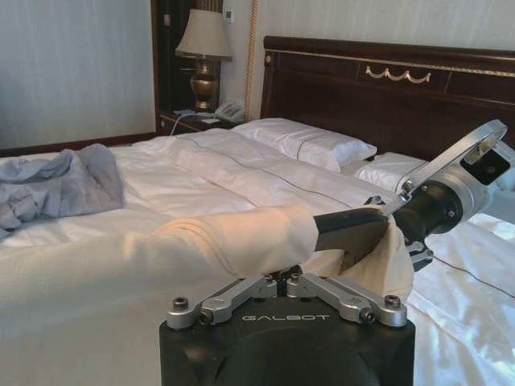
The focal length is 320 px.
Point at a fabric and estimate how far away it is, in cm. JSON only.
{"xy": [317, 146], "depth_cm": 170.9}
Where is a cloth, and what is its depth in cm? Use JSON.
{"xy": [79, 182], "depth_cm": 101.0}
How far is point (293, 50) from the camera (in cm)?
208.5
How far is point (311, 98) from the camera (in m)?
2.094
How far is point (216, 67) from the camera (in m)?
2.579
